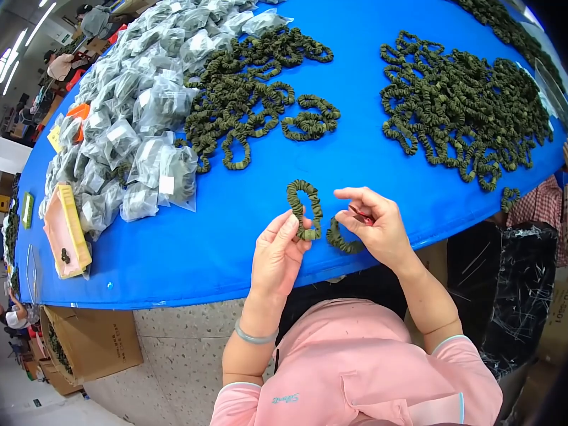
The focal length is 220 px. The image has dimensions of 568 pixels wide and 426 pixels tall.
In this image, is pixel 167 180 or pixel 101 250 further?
pixel 101 250

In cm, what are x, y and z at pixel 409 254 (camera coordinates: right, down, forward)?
(16.3, 5.3, 24.5)

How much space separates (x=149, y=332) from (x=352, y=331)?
1607 mm

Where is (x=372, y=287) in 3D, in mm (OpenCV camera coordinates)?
(223, 182, 486)

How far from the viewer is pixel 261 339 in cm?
29.8

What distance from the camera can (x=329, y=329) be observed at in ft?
1.130

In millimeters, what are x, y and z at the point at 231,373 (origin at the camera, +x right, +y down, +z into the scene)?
(-86, 289, 305)

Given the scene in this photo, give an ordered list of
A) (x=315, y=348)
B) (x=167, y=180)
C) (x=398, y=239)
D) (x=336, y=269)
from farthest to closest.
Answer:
1. (x=167, y=180)
2. (x=336, y=269)
3. (x=315, y=348)
4. (x=398, y=239)

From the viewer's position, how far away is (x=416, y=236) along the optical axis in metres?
0.323

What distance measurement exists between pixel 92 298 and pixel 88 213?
12.43 inches

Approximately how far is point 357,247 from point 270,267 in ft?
0.432

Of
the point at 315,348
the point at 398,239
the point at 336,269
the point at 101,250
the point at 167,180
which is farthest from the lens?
the point at 101,250

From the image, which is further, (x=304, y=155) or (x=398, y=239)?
(x=304, y=155)

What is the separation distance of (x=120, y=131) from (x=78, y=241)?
0.304 m

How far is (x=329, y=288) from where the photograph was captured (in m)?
0.530

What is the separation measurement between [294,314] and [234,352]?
0.206 meters

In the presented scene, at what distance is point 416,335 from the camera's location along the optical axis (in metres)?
0.372

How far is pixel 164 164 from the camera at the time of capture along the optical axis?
38.1 cm

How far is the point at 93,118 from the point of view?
0.383 metres

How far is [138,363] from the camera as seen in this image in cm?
115.8

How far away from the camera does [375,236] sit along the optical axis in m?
0.245

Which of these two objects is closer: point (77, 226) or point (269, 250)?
point (269, 250)

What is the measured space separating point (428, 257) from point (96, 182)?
3.563 feet
